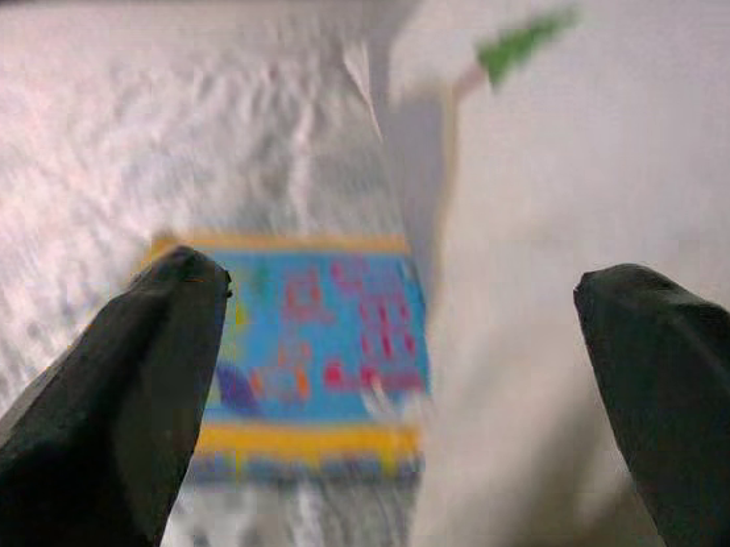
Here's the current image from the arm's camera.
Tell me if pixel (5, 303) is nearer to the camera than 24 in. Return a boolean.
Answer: true
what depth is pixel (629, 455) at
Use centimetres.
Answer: The camera is 9 cm from pixel (629, 455).
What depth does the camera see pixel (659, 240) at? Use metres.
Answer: Its depth is about 0.14 m.
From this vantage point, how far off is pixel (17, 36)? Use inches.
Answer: 37 in.
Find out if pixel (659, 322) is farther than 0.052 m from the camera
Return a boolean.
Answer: true
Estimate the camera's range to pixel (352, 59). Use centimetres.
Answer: Depth: 77 cm.
